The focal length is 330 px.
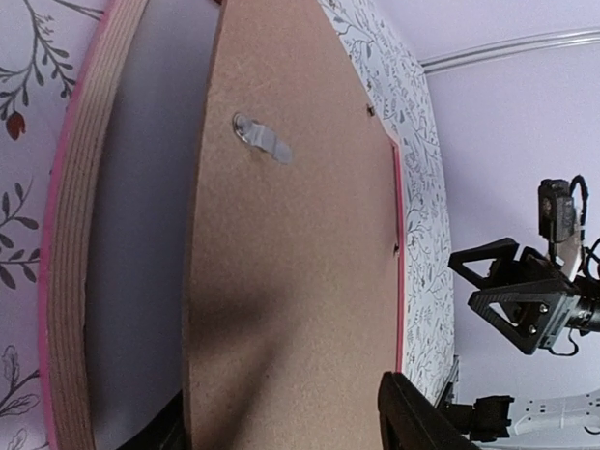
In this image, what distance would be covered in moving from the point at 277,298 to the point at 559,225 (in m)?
0.26

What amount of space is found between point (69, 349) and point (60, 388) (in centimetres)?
1.7

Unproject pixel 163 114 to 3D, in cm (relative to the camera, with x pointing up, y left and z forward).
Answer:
(5.3, 6.5, 14.2)

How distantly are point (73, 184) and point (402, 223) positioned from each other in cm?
35.8

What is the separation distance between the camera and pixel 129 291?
123mm

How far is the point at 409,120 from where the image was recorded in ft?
1.60

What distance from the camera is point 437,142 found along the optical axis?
2.198 ft

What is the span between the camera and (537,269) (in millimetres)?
248

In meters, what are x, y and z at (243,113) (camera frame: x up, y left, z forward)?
(0.034, 0.017, 0.095)

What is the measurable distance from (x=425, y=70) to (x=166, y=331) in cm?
81.8

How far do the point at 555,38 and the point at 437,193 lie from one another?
1.668 ft

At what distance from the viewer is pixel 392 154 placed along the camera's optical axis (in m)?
0.39

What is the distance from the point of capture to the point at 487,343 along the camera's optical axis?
26.54 inches

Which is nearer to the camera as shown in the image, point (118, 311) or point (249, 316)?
point (249, 316)

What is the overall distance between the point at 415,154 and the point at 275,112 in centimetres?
43.3

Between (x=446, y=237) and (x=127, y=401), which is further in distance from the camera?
(x=446, y=237)

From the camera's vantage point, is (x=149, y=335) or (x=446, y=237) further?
(x=446, y=237)

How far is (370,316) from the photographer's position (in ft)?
0.77

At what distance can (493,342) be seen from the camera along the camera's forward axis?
2.184 feet

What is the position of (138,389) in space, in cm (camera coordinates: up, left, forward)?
(-7.1, 6.9, 11.8)

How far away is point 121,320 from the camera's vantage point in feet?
0.39

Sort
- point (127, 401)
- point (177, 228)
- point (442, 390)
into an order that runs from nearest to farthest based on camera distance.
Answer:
point (127, 401), point (177, 228), point (442, 390)

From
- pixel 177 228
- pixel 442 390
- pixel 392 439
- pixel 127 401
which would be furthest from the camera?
pixel 442 390
